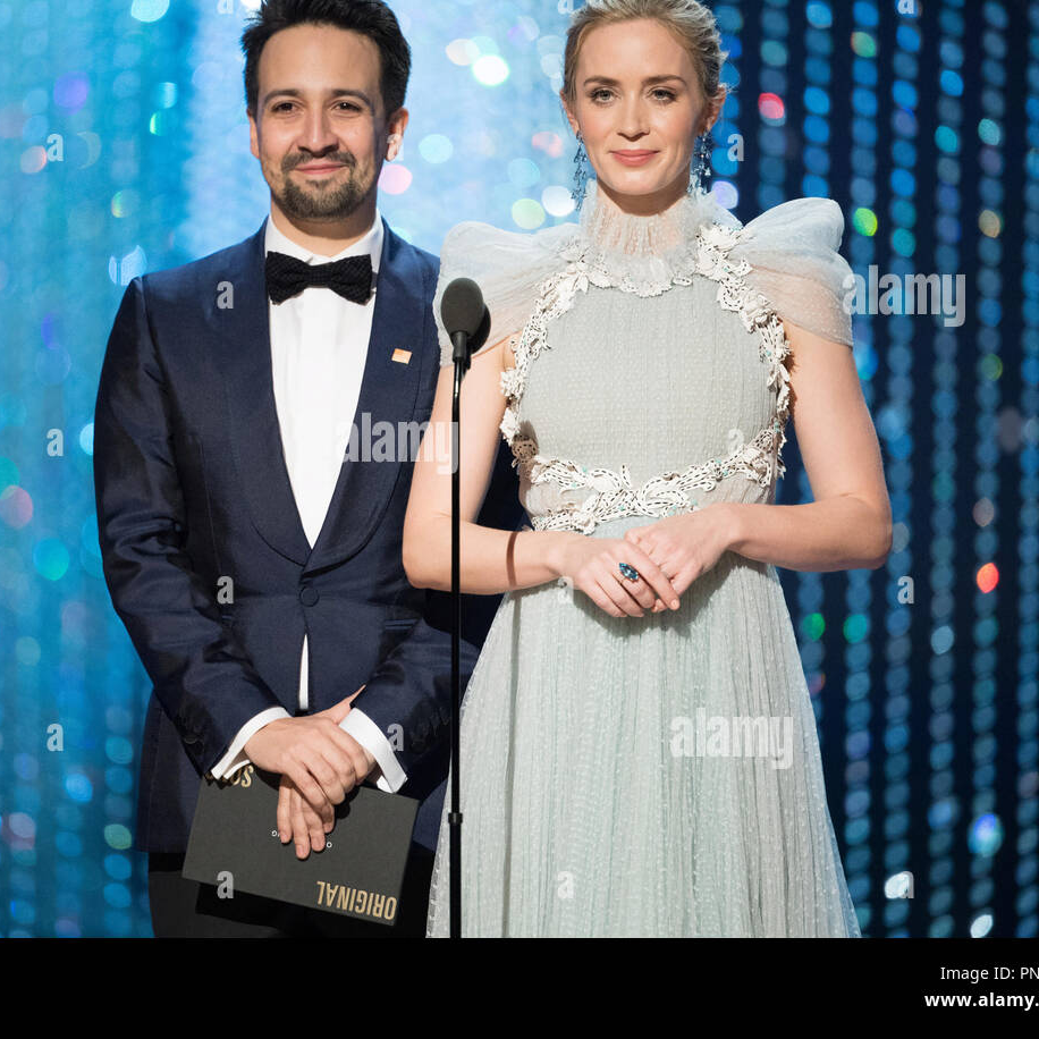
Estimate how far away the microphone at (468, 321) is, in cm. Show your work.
Edges: (445, 288), (468, 366)
Physical size across the view ≈ 12.0 cm
Size in pixels = √((468 − 445)² + (366 − 288)²) = 81 px
Focal length ≈ 1420 px
Distance from the camera = focal length × physical size ÷ size in pixels = 1420 × 12.0 ÷ 81 = 210.4 cm
